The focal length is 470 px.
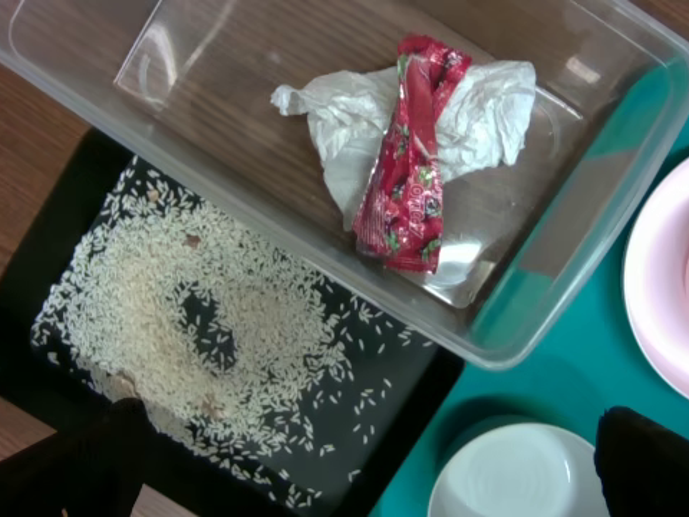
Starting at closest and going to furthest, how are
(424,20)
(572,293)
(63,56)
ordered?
(572,293) → (63,56) → (424,20)

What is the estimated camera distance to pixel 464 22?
31.1cm

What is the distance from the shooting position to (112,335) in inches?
13.03

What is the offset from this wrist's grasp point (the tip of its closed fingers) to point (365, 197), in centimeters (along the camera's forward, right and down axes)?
(18.3, 0.7, -7.0)

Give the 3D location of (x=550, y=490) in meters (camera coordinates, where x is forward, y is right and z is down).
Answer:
(0.313, 0.144, 0.162)

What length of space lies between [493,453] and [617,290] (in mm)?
142

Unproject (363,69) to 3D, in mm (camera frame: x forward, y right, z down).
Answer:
(318, 14, -129)

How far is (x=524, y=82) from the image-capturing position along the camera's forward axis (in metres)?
0.27

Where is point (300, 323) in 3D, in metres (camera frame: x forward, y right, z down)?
(0.323, -0.029, 0.045)

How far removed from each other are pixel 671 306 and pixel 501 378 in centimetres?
12.4

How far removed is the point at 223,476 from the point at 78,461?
0.939 ft

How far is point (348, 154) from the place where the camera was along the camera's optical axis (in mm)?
274

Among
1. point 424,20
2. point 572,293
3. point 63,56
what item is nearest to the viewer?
point 572,293

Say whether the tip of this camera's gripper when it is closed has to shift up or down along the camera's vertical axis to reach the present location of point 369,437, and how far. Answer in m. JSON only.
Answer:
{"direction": "down", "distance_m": 0.091}

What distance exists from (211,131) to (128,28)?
0.09 meters

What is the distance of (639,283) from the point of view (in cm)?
29.6

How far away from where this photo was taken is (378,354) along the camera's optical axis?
321mm

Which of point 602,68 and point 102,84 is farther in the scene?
point 102,84

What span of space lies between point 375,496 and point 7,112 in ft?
1.19

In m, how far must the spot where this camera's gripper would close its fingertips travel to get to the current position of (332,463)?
0.26

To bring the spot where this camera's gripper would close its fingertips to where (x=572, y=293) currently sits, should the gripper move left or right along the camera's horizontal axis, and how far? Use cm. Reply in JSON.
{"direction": "right", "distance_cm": 10.4}

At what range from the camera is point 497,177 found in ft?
1.03

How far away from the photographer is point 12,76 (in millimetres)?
332

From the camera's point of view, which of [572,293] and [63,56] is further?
[63,56]

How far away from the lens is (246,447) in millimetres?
330

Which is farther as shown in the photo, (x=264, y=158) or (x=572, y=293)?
(x=264, y=158)

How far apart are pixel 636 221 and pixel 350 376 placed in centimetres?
21.7
